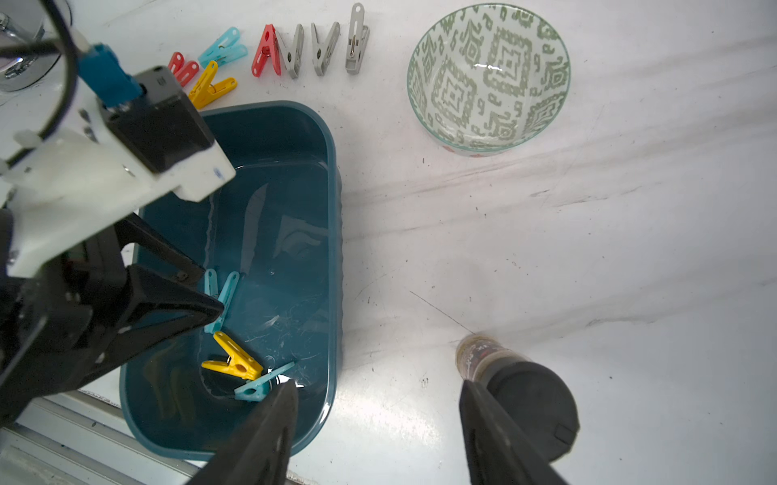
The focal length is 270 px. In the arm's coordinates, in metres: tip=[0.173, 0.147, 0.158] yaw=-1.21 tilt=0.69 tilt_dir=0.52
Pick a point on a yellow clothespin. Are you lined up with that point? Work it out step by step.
Yellow clothespin: pixel (241, 366)
Spot straight below the gripper: (403, 344)
Error right in the image ~ -0.147 m
Error up in the image ~ -0.021 m
Image right, in the arm's axes = (cos(yaw), sin(yaw)) = (cos(-1.21), sin(-1.21)) = (0.353, -0.936)
Image up, in the arm's axes = (-sin(yaw), cos(yaw)) = (0.936, 0.353)
Move = error right * image right + error up * image up = -0.147 * (0.353, -0.936) + (-0.021) * (0.936, 0.353) = (-0.072, 0.130) m
Goal = tip + move = (0.173, 0.147) + (-0.072, 0.130) = (0.101, 0.277) m
Distance to move = sqrt((-0.072)**2 + 0.130**2) = 0.149 m
Lined up (within 0.02 m)? 0.149 >= 0.02, so no
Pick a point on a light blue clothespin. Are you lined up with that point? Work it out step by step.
Light blue clothespin: pixel (252, 391)
Spot straight below the gripper: (403, 344)
Error right in the image ~ -0.135 m
Error up in the image ~ -0.041 m
Image right, in the arm's axes = (cos(yaw), sin(yaw)) = (cos(-1.21), sin(-1.21)) = (0.353, -0.936)
Image up, in the arm's axes = (-sin(yaw), cos(yaw)) = (0.936, 0.353)
Move = error right * image right + error up * image up = -0.135 * (0.353, -0.936) + (-0.041) * (0.936, 0.353) = (-0.086, 0.112) m
Goal = tip + move = (0.173, 0.147) + (-0.086, 0.112) = (0.087, 0.259) m
Distance to move = sqrt((-0.086)**2 + 0.112**2) = 0.141 m
Lined up (within 0.02 m)? 0.141 >= 0.02, so no
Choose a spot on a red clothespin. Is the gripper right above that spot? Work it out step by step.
Red clothespin: pixel (268, 46)
Spot straight below the gripper: (403, 344)
Error right in the image ~ -0.145 m
Error up in the image ~ 0.290 m
Image right, in the arm's axes = (cos(yaw), sin(yaw)) = (cos(-1.21), sin(-1.21)) = (0.353, -0.936)
Image up, in the arm's axes = (-sin(yaw), cos(yaw)) = (0.936, 0.353)
Move = error right * image right + error up * image up = -0.145 * (0.353, -0.936) + 0.290 * (0.936, 0.353) = (0.220, 0.238) m
Goal = tip + move = (0.173, 0.147) + (0.220, 0.238) = (0.393, 0.385) m
Distance to move = sqrt(0.220**2 + 0.238**2) = 0.324 m
Lined up (within 0.02 m)? 0.324 >= 0.02, so no
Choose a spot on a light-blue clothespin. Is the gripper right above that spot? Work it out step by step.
Light-blue clothespin: pixel (222, 53)
Spot straight below the gripper: (403, 344)
Error right in the image ~ -0.206 m
Error up in the image ~ 0.297 m
Image right, in the arm's axes = (cos(yaw), sin(yaw)) = (cos(-1.21), sin(-1.21)) = (0.353, -0.936)
Image up, in the arm's axes = (-sin(yaw), cos(yaw)) = (0.936, 0.353)
Move = error right * image right + error up * image up = -0.206 * (0.353, -0.936) + 0.297 * (0.936, 0.353) = (0.205, 0.298) m
Goal = tip + move = (0.173, 0.147) + (0.205, 0.298) = (0.378, 0.445) m
Distance to move = sqrt(0.205**2 + 0.298**2) = 0.362 m
Lined up (within 0.02 m)? 0.362 >= 0.02, so no
